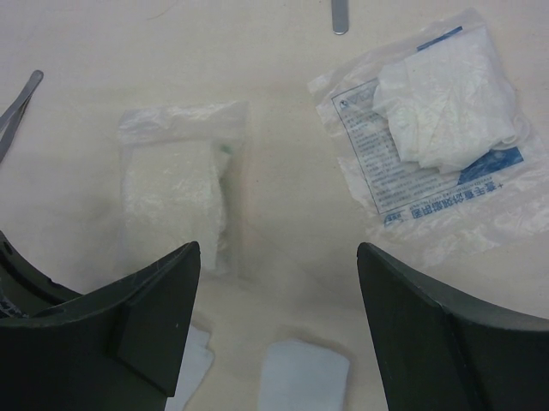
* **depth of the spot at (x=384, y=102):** 194 millimeters
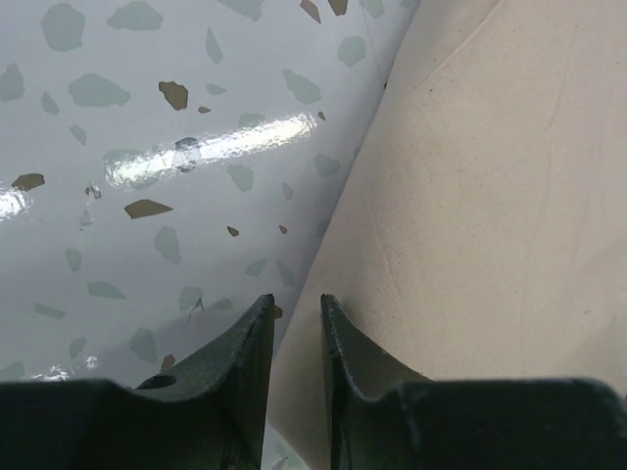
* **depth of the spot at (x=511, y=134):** 151 millimeters
